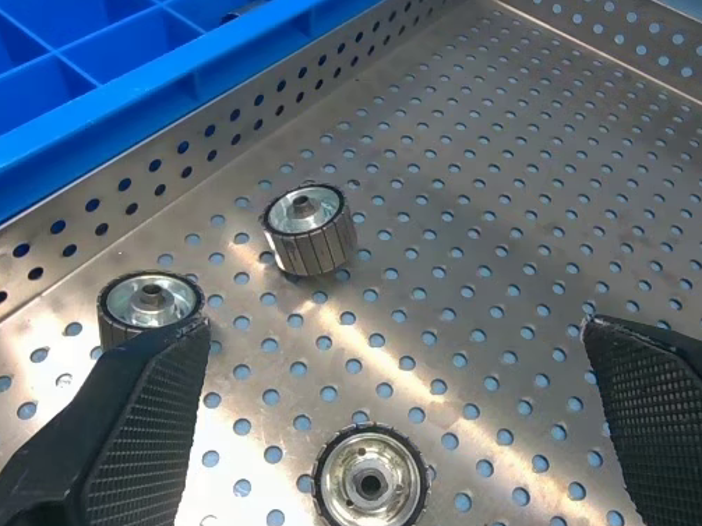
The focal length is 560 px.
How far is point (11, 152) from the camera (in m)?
0.203
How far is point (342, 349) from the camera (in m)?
0.248
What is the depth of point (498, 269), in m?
0.280
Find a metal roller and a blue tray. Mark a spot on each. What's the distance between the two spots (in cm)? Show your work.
Metal roller: pixel (309, 225), depth ≈ 24.3 cm
Blue tray: pixel (49, 53), depth ≈ 25.7 cm
Difference in the image plane ≈ 14.7 cm
Depth difference = 25.7 − 24.3 = 1.4 cm
Straight-line distance = √(difference in the image plane² + depth difference²) = √(14.7² + 1.4²) = 14.8 cm
